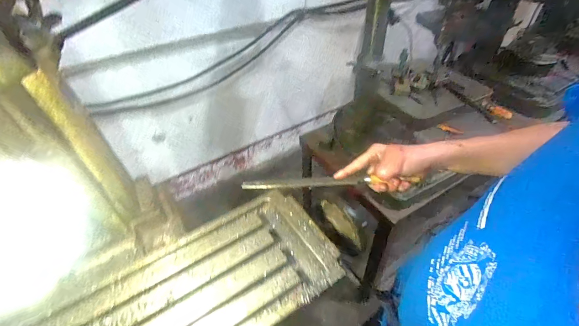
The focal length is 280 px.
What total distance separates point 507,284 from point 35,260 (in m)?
0.953

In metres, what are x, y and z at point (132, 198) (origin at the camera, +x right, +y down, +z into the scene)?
(-0.450, 0.101, 0.813)

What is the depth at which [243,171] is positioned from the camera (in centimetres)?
195.3

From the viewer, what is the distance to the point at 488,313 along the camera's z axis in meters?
0.240

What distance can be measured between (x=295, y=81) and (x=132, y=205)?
1.329 metres

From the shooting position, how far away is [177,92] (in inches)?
55.51

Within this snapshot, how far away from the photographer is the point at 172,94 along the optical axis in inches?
54.97

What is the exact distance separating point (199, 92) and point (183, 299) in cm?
118.9

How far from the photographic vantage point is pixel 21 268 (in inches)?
27.00

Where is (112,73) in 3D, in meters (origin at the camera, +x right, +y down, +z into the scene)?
(-0.748, -0.378, 1.197)

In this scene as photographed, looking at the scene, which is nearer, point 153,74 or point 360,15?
point 153,74

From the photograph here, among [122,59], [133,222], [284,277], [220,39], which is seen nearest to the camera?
[284,277]

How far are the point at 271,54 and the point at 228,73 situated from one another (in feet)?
0.912

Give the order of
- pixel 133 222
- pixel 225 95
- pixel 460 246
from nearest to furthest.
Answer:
pixel 460 246 < pixel 133 222 < pixel 225 95

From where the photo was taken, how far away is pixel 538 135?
39.6 cm

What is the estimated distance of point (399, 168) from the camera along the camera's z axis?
1.382ft

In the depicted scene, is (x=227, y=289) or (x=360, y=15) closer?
(x=227, y=289)

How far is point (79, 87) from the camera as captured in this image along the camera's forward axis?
1.156 metres

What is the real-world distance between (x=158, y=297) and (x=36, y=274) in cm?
45.7

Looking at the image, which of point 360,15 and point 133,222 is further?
point 360,15

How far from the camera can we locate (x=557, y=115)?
1.186 m

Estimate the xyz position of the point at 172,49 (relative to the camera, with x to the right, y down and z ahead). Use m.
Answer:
(-0.522, -0.504, 1.266)

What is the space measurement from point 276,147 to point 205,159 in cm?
49.9
